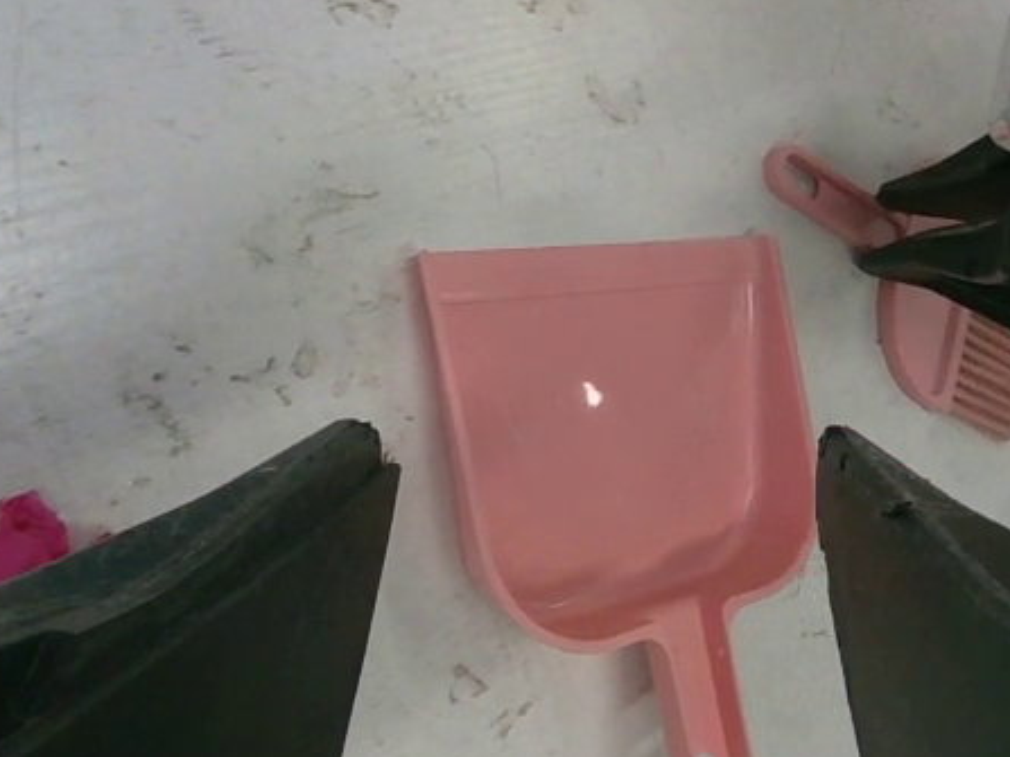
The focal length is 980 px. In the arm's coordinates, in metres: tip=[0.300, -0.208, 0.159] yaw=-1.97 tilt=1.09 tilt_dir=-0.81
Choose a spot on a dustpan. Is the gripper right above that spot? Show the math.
Dustpan: at (627, 432)
Where the gripper would land: (282, 417)
Offset right in the picture: about 0.118 m
Offset up in the picture: about -0.005 m
Picture right, in the arm's axes = (cos(yaw), sin(yaw)) = (cos(-1.97), sin(-1.97)) = (-0.389, -0.921)
Picture up, in the arm's axes = (-sin(yaw), cos(yaw)) = (0.921, -0.389)
Move = offset right * picture right + offset up * picture up = 0.118 * (-0.389, -0.921) + (-0.005) * (0.921, -0.389) = (-0.051, -0.107) m
New position = tip + move = (0.300, -0.208) + (-0.051, -0.107) = (0.249, -0.315) m
Distance to move = sqrt((-0.051)^2 + (-0.107)^2) = 0.119 m
Lined up (within 0.02 m)? 0.119 >= 0.02, so no
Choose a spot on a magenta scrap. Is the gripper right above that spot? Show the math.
Magenta scrap: at (5, 543)
Where the gripper would land: (282, 417)
Offset right in the picture: about -0.065 m
Offset up in the picture: about -0.026 m
Picture right, in the arm's axes = (cos(yaw), sin(yaw)) = (cos(-1.97), sin(-1.97)) = (-0.389, -0.921)
Picture up, in the arm's axes = (-sin(yaw), cos(yaw)) = (0.921, -0.389)
Move = offset right * picture right + offset up * picture up = -0.065 * (-0.389, -0.921) + (-0.026) * (0.921, -0.389) = (0.001, 0.070) m
New position = tip + move = (0.300, -0.208) + (0.001, 0.070) = (0.301, -0.138) m
Distance to move = sqrt(0.001^2 + 0.070^2) = 0.070 m
Lined up (within 0.02 m)? 0.070 >= 0.02, so no
